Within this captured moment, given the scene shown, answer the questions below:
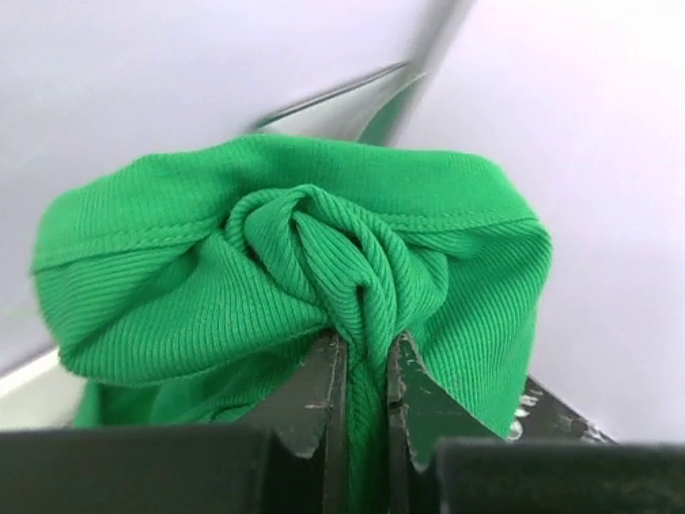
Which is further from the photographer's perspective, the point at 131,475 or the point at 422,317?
the point at 422,317

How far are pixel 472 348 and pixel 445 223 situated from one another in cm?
3.4

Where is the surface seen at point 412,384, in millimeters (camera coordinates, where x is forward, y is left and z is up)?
(100, -13, -24)

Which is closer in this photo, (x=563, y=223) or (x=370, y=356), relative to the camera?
(x=370, y=356)

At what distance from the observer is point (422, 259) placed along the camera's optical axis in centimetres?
14.0

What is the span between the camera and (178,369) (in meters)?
0.123

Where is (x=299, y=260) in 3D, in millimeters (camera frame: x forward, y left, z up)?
(122, 10, -1)

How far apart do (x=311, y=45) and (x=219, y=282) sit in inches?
14.32

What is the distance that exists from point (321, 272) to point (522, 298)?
6.2 cm

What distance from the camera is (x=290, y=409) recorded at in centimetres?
8.7

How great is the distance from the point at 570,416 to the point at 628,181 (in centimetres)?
37.8

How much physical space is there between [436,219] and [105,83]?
0.229m

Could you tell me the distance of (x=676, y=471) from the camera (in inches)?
1.21

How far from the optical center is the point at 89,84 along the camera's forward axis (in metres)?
0.282

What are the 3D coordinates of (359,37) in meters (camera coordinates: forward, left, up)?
(0.504, -0.017, 0.207)

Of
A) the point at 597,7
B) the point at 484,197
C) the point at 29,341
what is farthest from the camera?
the point at 597,7

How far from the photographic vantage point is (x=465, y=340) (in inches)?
5.40

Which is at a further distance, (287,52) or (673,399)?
(673,399)

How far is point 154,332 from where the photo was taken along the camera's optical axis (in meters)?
0.123

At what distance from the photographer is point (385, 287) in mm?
121

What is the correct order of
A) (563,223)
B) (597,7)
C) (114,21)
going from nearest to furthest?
(114,21), (597,7), (563,223)

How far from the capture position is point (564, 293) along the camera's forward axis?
0.721 m
